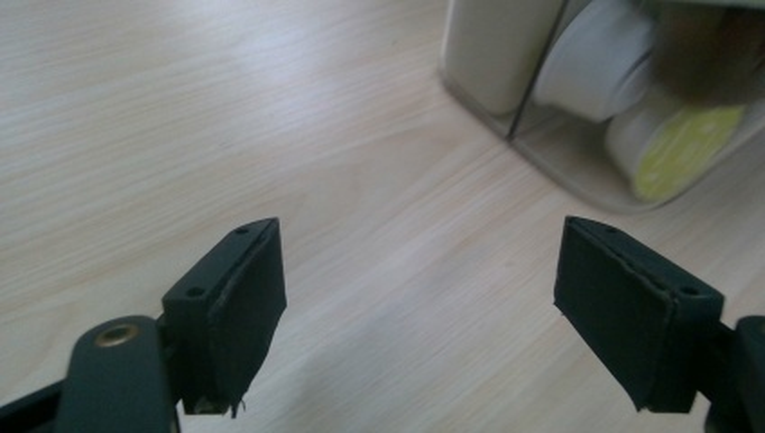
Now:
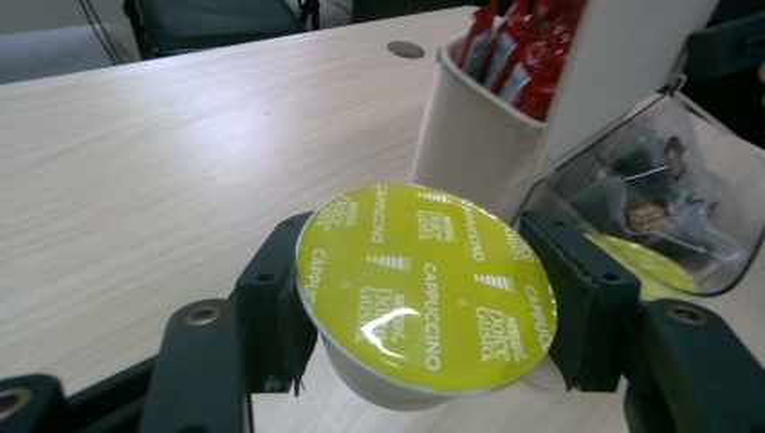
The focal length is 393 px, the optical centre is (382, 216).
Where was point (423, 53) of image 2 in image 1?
out of view
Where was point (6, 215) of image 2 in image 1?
[28, 33]
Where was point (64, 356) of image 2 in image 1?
[81, 150]
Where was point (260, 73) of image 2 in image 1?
out of view
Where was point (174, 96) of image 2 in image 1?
out of view
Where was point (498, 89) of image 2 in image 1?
out of view
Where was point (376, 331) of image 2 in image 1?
moved
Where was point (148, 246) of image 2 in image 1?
[167, 63]
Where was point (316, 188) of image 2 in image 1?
[348, 18]
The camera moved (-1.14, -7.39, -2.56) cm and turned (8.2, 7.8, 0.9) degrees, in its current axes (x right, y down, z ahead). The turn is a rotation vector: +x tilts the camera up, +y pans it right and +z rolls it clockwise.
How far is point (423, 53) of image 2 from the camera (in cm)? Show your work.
Match in image 1: out of view, so can't triangulate
Depth ≈ 49.9 cm
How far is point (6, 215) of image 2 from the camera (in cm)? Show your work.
Match in image 1: (28, 33)
Lens distortion: small
Corrected for the turn = (28, 33) rotated by (-8.2, -7.8, -0.9) degrees = (-60, 83)
Parallax in y = 83 - 215 = -132 px
Pixels from centre = 83 - 216 = -133 px
Depth = (focal length * move down - pixels from centre * move ahead) / parallax = (393 * (-7.39) - (-133) * (-2.56)) / (-132) = (-2904.27 - 340.48) / (-132) = -3244.75 / (-132) = 24.6 cm
